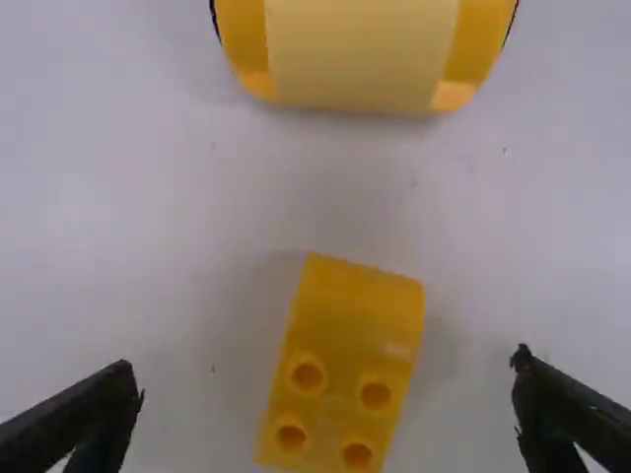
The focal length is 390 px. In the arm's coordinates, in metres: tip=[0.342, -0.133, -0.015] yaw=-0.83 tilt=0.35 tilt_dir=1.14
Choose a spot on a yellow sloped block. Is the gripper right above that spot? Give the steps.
Yellow sloped block: pixel (345, 365)
Going straight down, the gripper lands at: (325, 379)
Offset right in the image ≈ 0.006 m
Offset up in the image ≈ 0.009 m
Image right, in the arm's axes = (cos(yaw), sin(yaw)) = (cos(-0.83), sin(-0.83)) = (0.675, -0.738)
Image up, in the arm's axes = (-sin(yaw), cos(yaw)) = (0.738, 0.675)
Move = offset right × image right + offset up × image up = 0.006 × (0.675, -0.738) + 0.009 × (0.738, 0.675) = (0.011, 0.002) m
New position = tip + move = (0.342, -0.133) + (0.011, 0.002) = (0.353, -0.131) m
Length of the move = √(0.011² + 0.002²) = 0.011 m
Lined up (within 0.02 m)? 0.011 < 0.02, so yes
